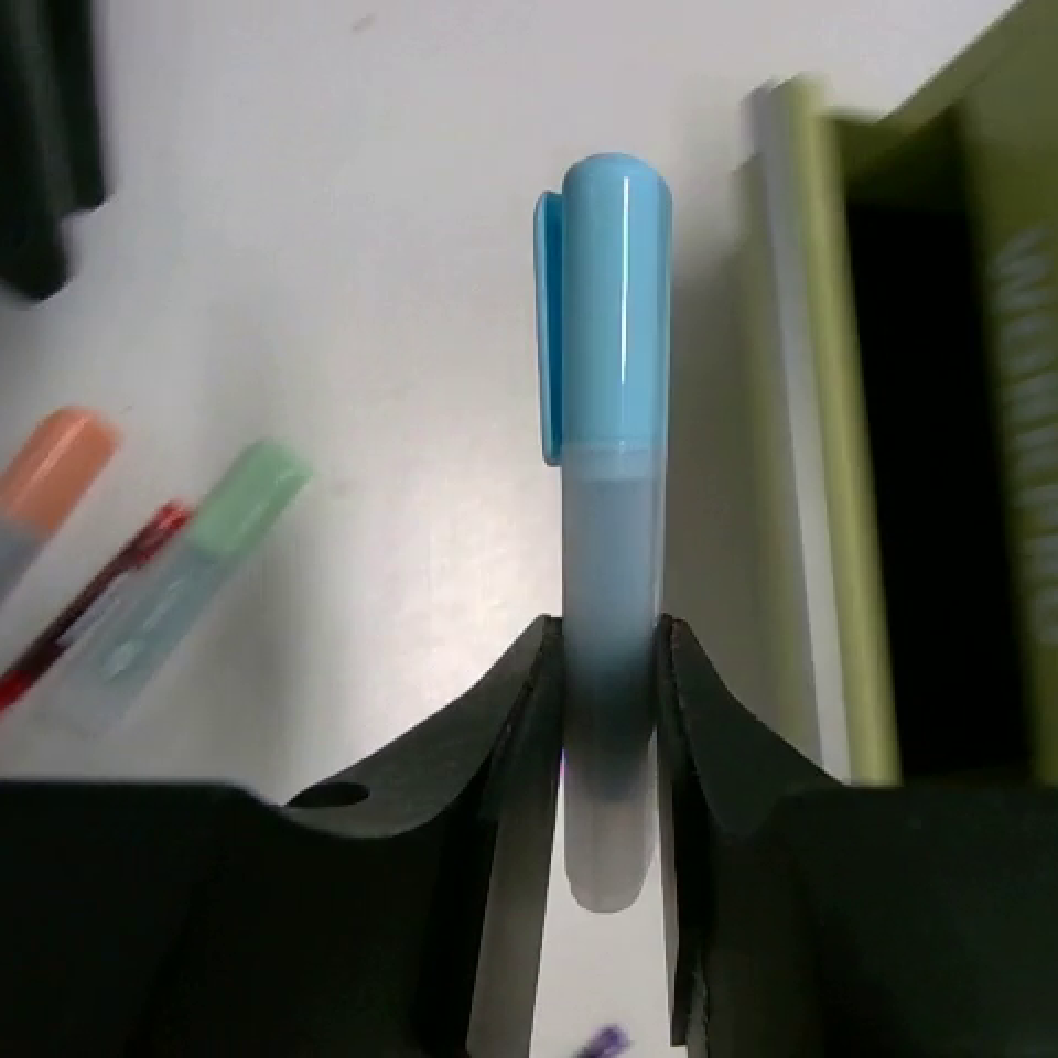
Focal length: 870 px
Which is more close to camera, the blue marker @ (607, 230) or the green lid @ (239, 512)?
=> the blue marker
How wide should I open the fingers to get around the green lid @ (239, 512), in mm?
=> 23 mm
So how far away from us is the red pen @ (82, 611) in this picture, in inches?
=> 11.6 in
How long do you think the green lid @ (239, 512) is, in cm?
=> 4.6 cm
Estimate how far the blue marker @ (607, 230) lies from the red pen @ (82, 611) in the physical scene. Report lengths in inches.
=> 10.3 in
